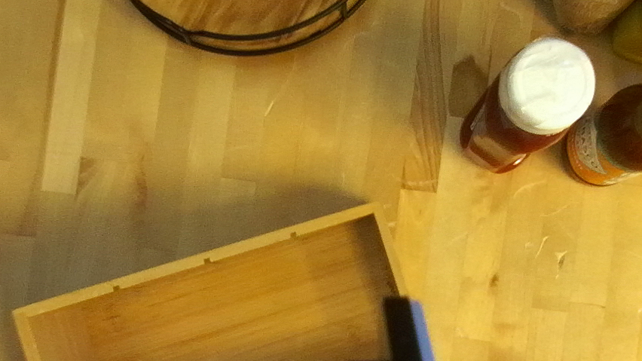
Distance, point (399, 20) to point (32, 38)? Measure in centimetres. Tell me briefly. Point (399, 20) and point (32, 38) sit about 29.1 centimetres from each other.
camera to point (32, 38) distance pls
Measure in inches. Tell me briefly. The distance from the camera to point (32, 38) is 25.3 inches.
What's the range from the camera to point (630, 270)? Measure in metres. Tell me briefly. The camera is separated from point (630, 270) by 0.607 metres.
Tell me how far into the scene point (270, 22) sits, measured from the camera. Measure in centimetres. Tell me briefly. The range from the camera to point (270, 22) is 61.4 centimetres.
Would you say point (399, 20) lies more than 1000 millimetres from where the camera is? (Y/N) N.
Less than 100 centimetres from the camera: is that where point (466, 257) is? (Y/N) Y.
